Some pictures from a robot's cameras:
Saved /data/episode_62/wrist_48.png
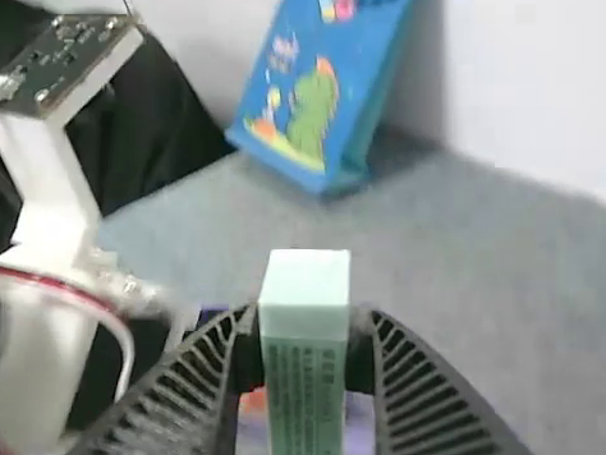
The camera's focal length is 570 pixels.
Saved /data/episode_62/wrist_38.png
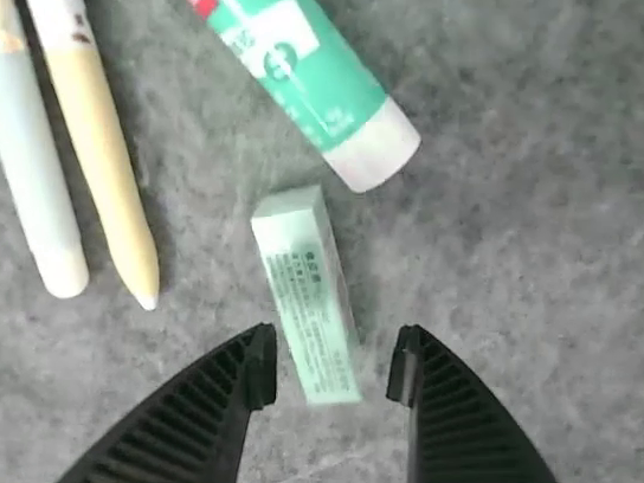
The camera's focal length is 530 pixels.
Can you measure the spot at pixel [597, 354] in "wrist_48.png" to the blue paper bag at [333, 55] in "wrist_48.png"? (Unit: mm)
393
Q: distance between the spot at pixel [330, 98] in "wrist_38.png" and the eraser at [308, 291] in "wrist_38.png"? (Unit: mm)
50
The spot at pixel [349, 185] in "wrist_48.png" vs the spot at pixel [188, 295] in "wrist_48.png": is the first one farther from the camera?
yes
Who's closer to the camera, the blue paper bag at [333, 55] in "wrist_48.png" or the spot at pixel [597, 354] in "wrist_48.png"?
spot at pixel [597, 354] in "wrist_48.png"
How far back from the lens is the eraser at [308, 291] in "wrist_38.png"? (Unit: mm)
139
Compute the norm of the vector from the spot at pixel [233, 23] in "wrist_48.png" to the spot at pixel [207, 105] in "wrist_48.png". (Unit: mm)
242
